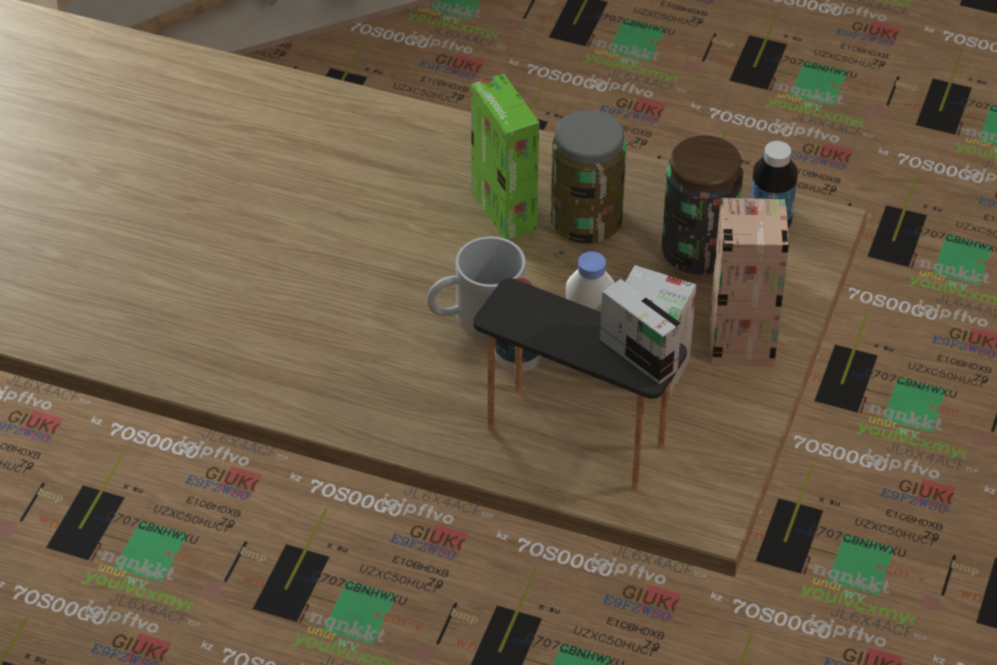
Question: How much distance separates the camera from the box located at (505, 156) in cm? Answer in a sentence.
Answer: The distance between the camera and the box located at (505, 156) comes out to 306cm.

Question: How much distance separates the camera from the jar located at (698, 200) in cm? Answer in a sentence.
Answer: The distance between the camera and the jar located at (698, 200) comes out to 303cm.

Question: How much distance separates the camera from the mug located at (478, 278) in cm? Answer in a sentence.
Answer: The distance between the camera and the mug located at (478, 278) comes out to 309cm.

